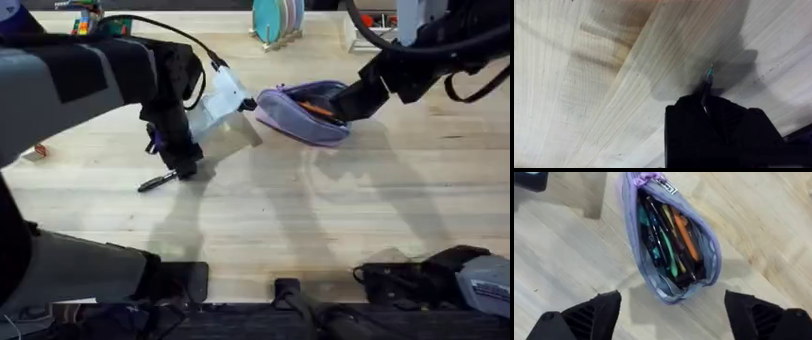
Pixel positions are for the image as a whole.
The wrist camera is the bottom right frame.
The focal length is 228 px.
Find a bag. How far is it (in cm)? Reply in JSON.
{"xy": [670, 241], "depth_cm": 35.2}
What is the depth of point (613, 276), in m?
0.385
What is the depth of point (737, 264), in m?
0.394
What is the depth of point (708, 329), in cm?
40.3
